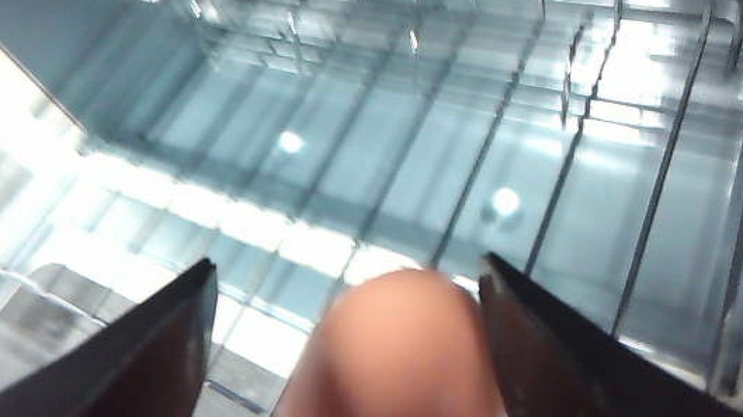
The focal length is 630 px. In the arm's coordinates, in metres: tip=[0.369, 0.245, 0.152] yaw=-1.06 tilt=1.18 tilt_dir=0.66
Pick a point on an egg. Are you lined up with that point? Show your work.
Egg: at (388, 367)
Where the gripper would land if it went straight down: (360, 289)
Offset right in the image ≈ 0.005 m
Offset up in the image ≈ -0.018 m
Image right, in the arm's axes = (cos(yaw), sin(yaw)) = (cos(-1.06), sin(-1.06)) = (0.489, -0.872)
Image up, in the arm's axes = (-sin(yaw), cos(yaw)) = (0.872, 0.489)
Move = offset right · image right + offset up · image up = 0.005 · (0.489, -0.872) + (-0.018) · (0.872, 0.489) = (-0.013, -0.013) m
Target = tip + move = (0.369, 0.245) + (-0.013, -0.013) = (0.356, 0.232) m
Distance to move = √((-0.013)² + (-0.013)²) = 0.018 m
Lined up (within 0.02 m)? 0.018 < 0.02, so yes
